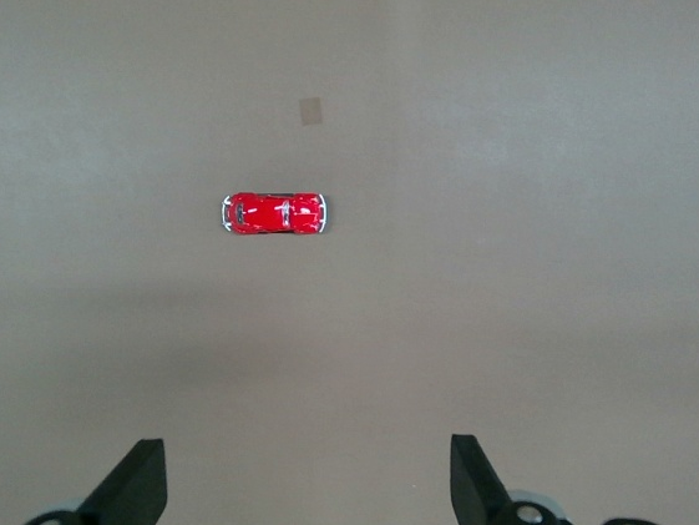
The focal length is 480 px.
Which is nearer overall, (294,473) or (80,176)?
(80,176)

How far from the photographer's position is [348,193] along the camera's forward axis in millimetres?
559

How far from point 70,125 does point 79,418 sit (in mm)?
355

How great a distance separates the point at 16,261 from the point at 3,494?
1.000 feet

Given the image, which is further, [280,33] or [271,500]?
[271,500]

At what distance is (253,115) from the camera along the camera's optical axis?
1.789 feet

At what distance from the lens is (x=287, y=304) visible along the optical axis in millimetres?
577

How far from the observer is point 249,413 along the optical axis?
1.952 ft

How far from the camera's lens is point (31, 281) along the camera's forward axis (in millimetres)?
567

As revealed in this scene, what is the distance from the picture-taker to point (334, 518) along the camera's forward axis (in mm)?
616

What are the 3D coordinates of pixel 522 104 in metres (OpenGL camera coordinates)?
(0.195, 0.178, -0.546)

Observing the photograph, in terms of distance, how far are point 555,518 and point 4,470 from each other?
72.5 centimetres

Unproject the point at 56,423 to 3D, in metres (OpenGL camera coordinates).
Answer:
(-0.367, -0.201, -0.593)

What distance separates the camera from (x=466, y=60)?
53.8 centimetres

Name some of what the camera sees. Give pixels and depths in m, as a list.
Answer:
- toy [277,215]: 0.533 m

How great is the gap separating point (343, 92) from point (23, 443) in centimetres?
58.4

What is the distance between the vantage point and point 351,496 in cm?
61.3

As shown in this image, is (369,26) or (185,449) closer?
(369,26)
